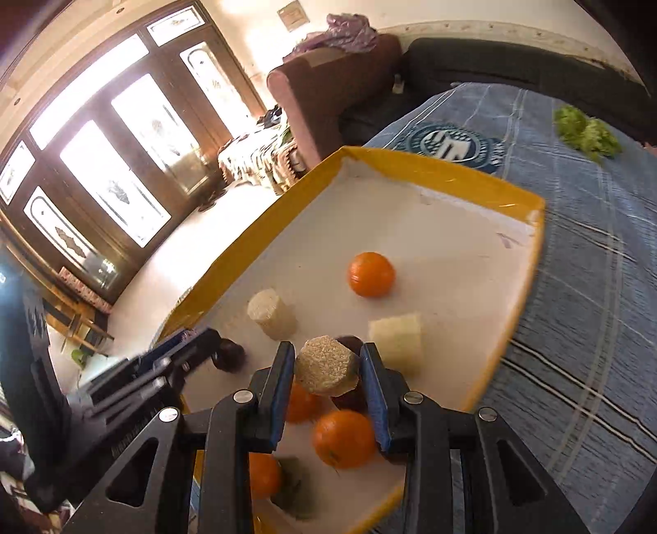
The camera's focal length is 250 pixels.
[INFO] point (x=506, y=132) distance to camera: 252 mm
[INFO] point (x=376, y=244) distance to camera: 218 mm
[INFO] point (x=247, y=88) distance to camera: 2305 mm
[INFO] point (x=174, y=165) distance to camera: 2250 mm
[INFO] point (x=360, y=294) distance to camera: 185 mm
